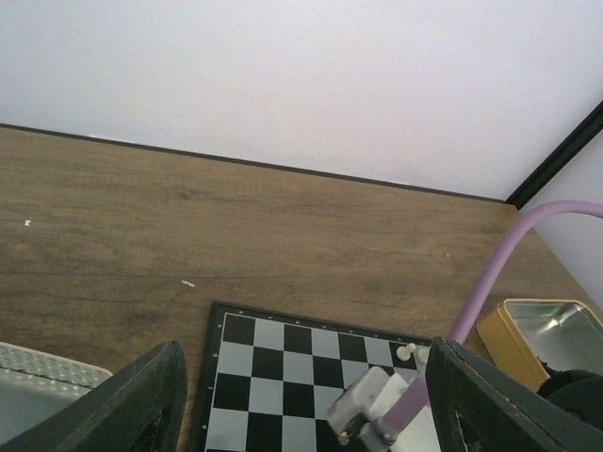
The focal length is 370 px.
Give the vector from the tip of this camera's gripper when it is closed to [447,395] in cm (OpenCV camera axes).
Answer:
(3.2, 0.3, -1.2)

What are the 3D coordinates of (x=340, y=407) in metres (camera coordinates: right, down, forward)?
(0.017, 0.087, 0.180)

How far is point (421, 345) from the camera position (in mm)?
445

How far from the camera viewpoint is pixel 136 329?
35.6 cm

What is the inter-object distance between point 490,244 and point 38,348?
69.7cm

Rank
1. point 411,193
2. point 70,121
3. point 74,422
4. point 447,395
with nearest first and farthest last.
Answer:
1. point 74,422
2. point 447,395
3. point 70,121
4. point 411,193

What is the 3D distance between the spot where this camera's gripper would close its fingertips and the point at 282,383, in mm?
282

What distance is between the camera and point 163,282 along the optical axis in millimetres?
402

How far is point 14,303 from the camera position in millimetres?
334

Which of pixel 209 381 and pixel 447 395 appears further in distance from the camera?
pixel 209 381

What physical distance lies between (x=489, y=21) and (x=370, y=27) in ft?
0.627

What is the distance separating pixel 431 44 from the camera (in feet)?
1.834

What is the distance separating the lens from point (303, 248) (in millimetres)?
514

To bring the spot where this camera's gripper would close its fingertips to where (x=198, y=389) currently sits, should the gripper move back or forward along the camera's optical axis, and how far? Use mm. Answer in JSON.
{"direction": "forward", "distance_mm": 228}

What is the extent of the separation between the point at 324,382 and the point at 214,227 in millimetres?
238

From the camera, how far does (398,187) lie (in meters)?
0.758

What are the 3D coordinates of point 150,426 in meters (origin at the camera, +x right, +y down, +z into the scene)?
(-0.033, 0.042, 0.078)

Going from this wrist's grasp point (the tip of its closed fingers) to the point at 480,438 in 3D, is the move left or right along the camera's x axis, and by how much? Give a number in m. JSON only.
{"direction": "right", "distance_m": 0.034}

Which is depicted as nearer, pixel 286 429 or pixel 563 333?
pixel 286 429

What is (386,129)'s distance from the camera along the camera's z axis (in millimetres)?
657

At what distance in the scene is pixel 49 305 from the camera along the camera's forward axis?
1.125 ft

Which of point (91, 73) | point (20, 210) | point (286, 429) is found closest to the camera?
point (286, 429)

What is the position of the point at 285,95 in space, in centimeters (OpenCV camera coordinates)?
(-3.0, -20.5, 56.5)

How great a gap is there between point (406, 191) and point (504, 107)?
0.770ft

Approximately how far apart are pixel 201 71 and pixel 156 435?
51.6 cm

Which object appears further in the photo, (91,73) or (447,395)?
(91,73)

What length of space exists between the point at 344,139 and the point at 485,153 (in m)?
0.323
